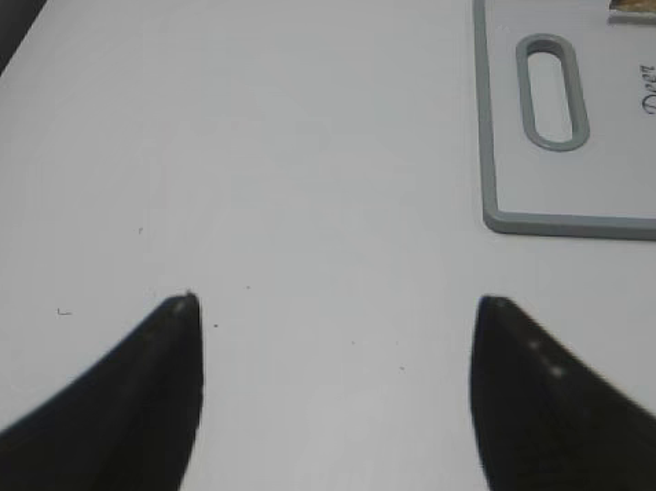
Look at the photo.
The board at (498, 132) sideways from the fingers: how far? [cm] No need to be exact.
The horizontal offset in the image from the tool tip to the board at (498, 132) is 11 cm right.

how far ahead along the gripper direction is the board at (498, 132)
[cm] No need to be exact.
Measured along the approach axis, the fingertips are short of the board at (498, 132) by 32 cm.

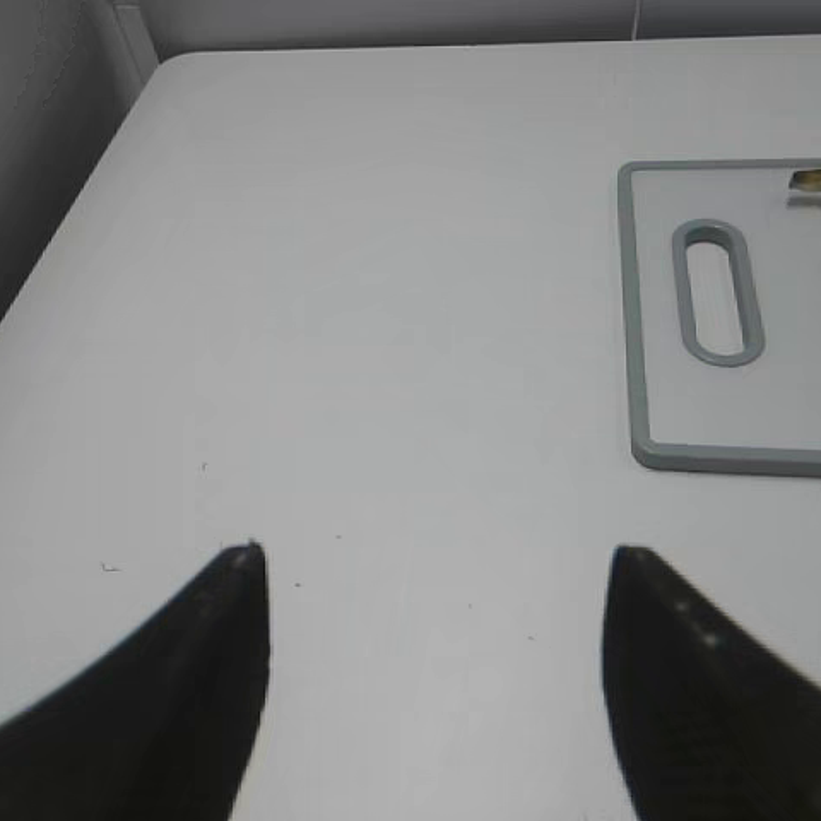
The board at (643, 310) sideways from the fingers: how far? [cm] No need to be exact.
The horizontal offset in the image from the tool tip to the board at (643, 310) is 12 cm right.

how far ahead along the gripper direction is the board at (643, 310)
[cm] No need to be exact.
Measured along the approach axis, the fingertips are short of the board at (643, 310) by 34 cm.

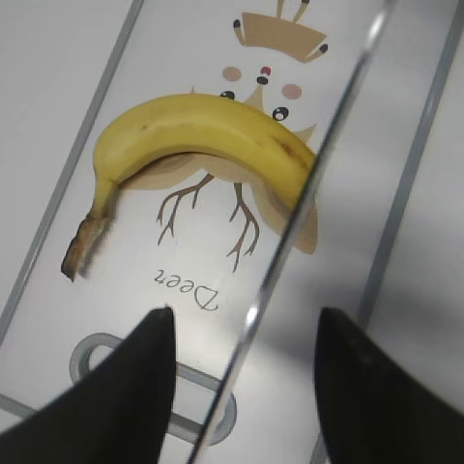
The banana at (206, 135) sideways from the fingers: how far? [cm] No need to be exact.
The horizontal offset in the image from the tool tip to the banana at (206, 135) is 2 cm left.

how far ahead along the gripper direction is the banana at (206, 135)
[cm] No need to be exact.
Measured along the approach axis, the fingertips are short of the banana at (206, 135) by 19 cm.

